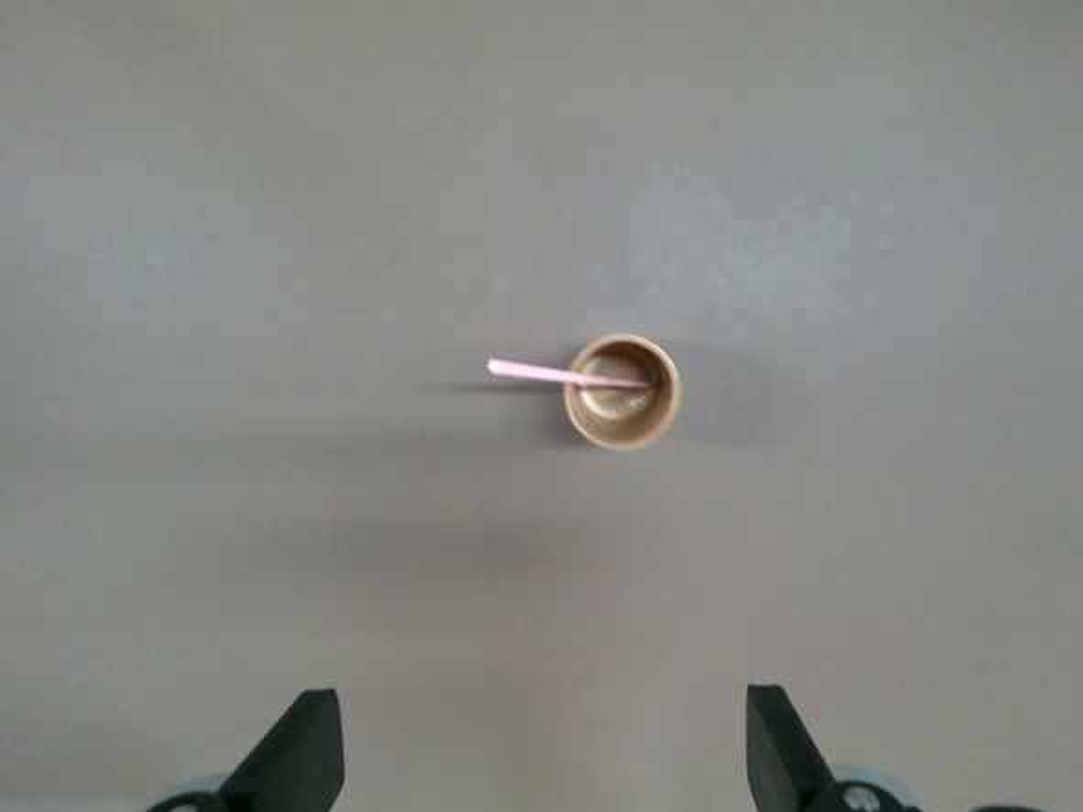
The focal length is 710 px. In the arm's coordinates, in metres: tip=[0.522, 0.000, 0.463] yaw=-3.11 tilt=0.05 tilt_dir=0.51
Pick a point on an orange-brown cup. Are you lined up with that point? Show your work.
Orange-brown cup: at (616, 422)
Spot straight below the gripper: (597, 437)
Offset right in the image ≈ 0.018 m
Offset up in the image ≈ 0.016 m
Image right, in the arm's axes = (cos(yaw), sin(yaw)) = (cos(-3.11), sin(-3.11)) = (-1.000, -0.032)
Image up, in the arm's axes = (-sin(yaw), cos(yaw)) = (0.032, -1.000)
Move = offset right × image right + offset up × image up = 0.018 × (-1.000, -0.032) + 0.016 × (0.032, -1.000) = (-0.017, -0.017) m
New position = tip + move = (0.522, 0.000) + (-0.017, -0.017) = (0.505, -0.017) m
Length of the move = √((-0.017)² + (-0.017)²) = 0.024 m
Lined up (within 0.02 m)? 0.024 ≥ 0.02, so no
